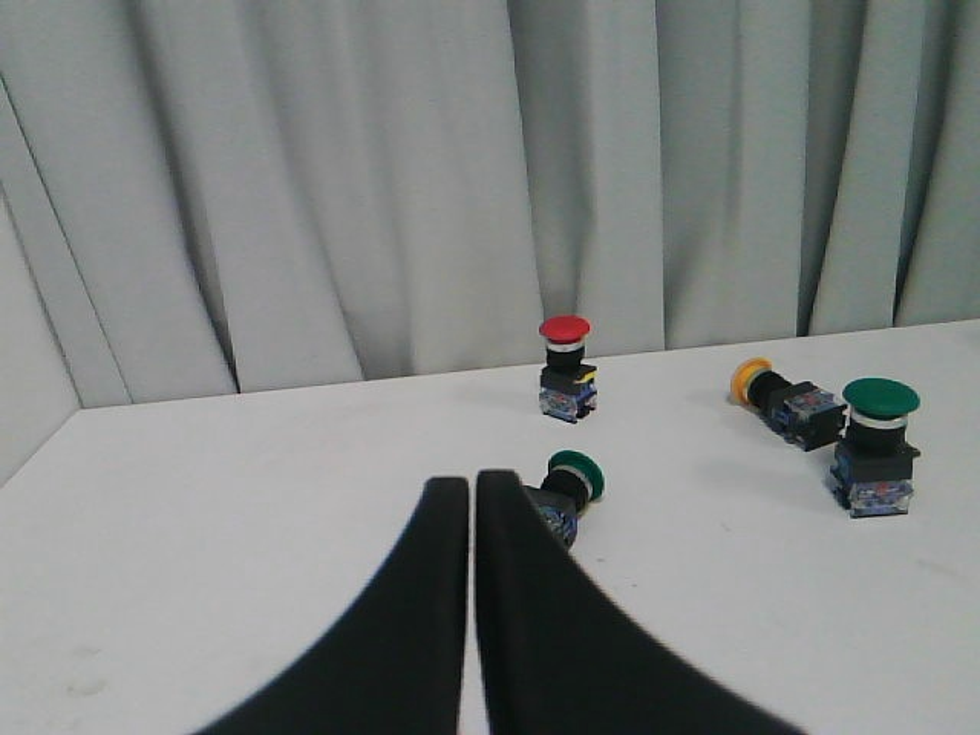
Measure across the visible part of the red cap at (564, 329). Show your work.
True size: about 3.8 cm
Edges: (539, 329), (590, 329)
Apparent size = 590 - 539 = 51 px
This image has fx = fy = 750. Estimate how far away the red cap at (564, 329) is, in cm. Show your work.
Depth = focal length * true size / apparent size = 750 * 3.8 / 51 = 55.9 cm
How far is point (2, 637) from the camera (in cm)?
43.1
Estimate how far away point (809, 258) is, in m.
0.661
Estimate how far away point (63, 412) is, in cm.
67.5
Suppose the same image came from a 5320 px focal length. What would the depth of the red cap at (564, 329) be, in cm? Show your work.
Depth = focal length * true size / apparent size = 5320 * 3.8 / 51 = 396.4 cm
